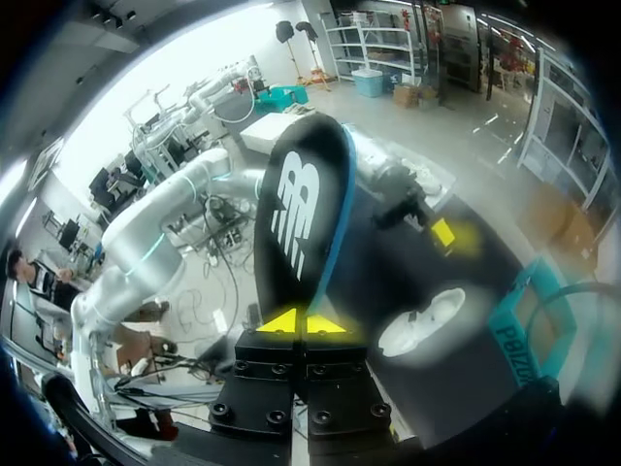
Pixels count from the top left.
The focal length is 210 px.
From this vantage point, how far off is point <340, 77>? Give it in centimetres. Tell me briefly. 390 centimetres from the camera.
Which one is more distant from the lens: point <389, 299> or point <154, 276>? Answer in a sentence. My answer is point <389, 299>.
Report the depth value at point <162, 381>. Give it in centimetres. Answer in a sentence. That's 128 centimetres.
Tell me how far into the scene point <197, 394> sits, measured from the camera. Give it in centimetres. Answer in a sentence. I'd say 53 centimetres.
